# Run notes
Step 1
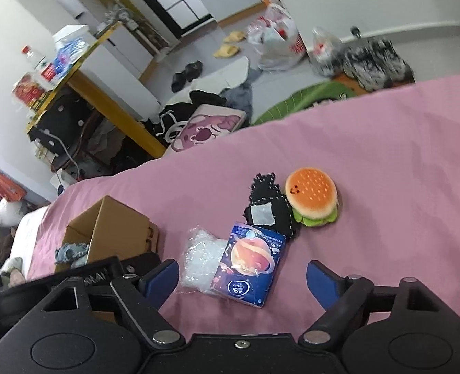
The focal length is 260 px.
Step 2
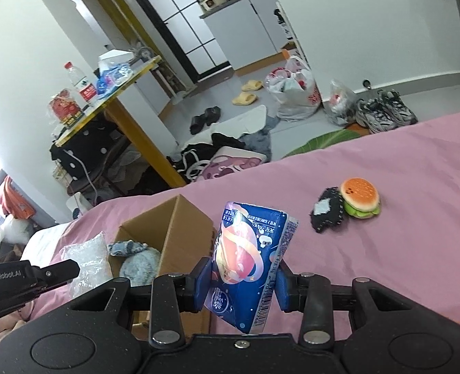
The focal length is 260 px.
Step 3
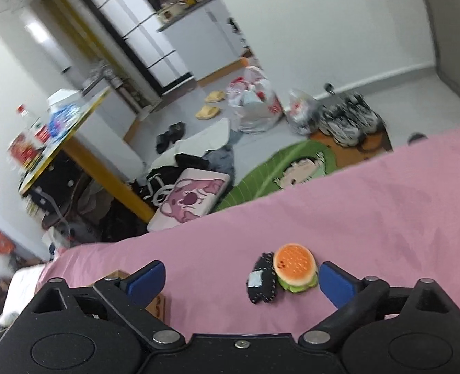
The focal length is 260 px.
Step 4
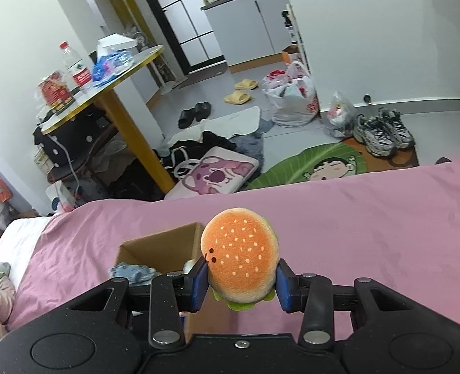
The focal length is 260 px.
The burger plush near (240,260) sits 11.7 cm from the camera.
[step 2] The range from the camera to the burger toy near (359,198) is 28.1 cm.
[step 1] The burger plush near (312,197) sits 22.2 cm from the camera.
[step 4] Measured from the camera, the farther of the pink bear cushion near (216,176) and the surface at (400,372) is the pink bear cushion near (216,176).
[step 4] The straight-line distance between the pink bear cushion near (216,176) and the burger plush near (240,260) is 101.4 cm.
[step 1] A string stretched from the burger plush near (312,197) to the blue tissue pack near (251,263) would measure 8.3 cm.
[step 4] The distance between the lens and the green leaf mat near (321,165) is 107.3 cm.
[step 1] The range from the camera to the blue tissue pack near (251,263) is 22.5 cm.
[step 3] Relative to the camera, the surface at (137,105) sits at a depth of 284.0 cm.
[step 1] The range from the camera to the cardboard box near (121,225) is 29.9 cm.
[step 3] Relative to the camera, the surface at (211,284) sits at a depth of 35.0 cm.
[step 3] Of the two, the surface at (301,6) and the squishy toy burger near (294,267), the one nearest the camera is the squishy toy burger near (294,267).
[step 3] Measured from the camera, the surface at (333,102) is 104.9 cm away.
